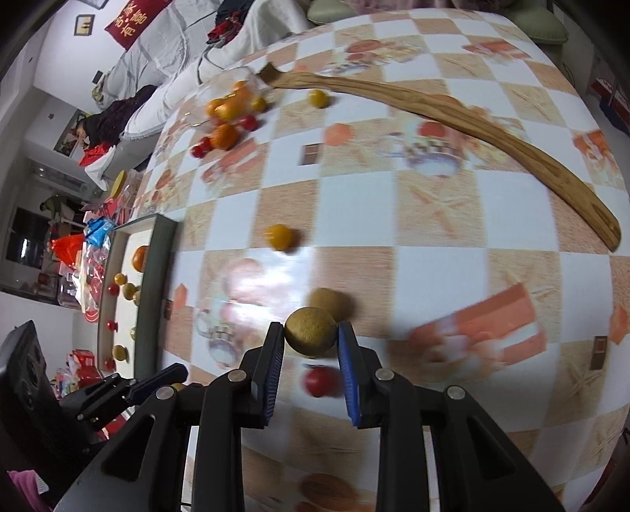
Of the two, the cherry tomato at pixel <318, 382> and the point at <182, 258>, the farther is the point at <182, 258>.
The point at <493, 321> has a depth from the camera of 12.0 centimetres.
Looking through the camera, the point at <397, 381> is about 7.4 centimetres away.
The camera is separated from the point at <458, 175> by 14.8 centimetres.
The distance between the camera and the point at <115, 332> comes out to 33.8 centimetres.
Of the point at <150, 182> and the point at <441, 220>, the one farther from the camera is the point at <150, 182>.
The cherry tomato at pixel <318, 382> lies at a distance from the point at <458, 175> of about 18.0 centimetres.
